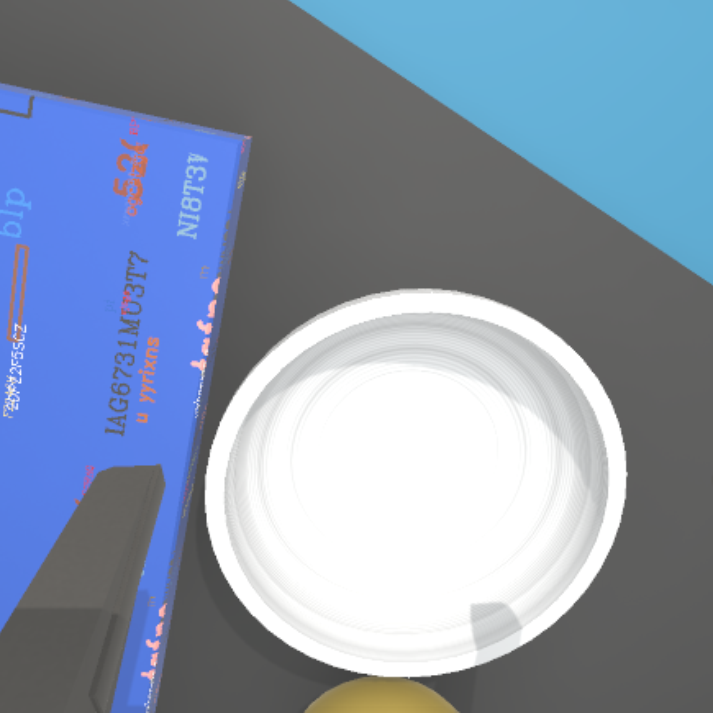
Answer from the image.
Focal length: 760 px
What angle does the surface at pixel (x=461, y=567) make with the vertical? 60 degrees
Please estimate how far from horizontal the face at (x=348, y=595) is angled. 41 degrees
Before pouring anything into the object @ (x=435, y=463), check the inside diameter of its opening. 9 cm
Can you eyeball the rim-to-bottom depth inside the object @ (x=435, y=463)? 2 cm
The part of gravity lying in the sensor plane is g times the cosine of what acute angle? 72 degrees
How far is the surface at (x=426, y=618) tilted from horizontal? 52 degrees
